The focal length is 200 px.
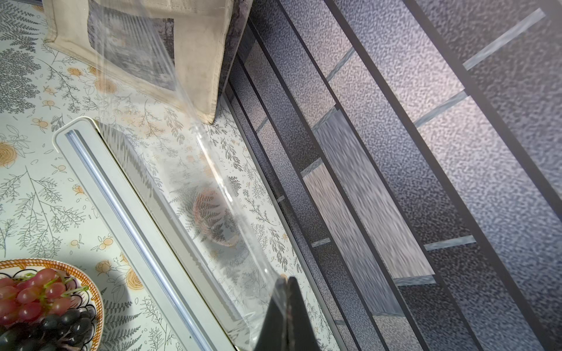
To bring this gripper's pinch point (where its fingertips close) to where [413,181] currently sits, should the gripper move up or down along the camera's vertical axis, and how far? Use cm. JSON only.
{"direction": "up", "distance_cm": 4.3}

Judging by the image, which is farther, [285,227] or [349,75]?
[285,227]

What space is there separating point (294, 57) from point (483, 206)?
1.458 feet

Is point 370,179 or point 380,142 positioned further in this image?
point 370,179

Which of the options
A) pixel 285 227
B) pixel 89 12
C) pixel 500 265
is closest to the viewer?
pixel 500 265

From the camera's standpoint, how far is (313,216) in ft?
1.738

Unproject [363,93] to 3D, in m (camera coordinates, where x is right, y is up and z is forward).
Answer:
(0.152, 0.149, 0.376)

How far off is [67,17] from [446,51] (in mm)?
695

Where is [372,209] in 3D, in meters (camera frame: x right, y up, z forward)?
(0.189, -0.065, 0.418)

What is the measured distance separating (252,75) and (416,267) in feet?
1.940

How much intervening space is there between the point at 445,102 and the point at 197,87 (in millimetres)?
503

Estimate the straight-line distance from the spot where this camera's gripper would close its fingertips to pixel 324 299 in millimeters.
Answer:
557

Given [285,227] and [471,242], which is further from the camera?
[285,227]

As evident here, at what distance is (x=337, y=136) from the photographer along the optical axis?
435 mm

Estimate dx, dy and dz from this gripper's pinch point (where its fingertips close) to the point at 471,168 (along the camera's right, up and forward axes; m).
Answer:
(0.286, 0.063, 0.204)

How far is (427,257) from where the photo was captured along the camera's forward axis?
0.368 m

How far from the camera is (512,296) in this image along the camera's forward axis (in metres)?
0.301

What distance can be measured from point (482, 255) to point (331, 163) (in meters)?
0.294

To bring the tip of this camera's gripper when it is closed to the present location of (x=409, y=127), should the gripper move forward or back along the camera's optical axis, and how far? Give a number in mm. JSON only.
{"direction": "forward", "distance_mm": 246}

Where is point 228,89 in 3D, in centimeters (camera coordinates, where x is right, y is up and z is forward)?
(-18.7, 27.3, 65.9)

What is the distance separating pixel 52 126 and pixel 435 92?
682 mm

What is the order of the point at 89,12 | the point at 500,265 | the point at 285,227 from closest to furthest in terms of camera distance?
the point at 500,265, the point at 89,12, the point at 285,227

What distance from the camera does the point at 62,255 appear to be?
31.4cm

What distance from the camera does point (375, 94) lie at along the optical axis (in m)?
0.363

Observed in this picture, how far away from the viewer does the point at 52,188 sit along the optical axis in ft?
1.112

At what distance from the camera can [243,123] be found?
2.117 feet

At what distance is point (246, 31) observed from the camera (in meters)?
0.542
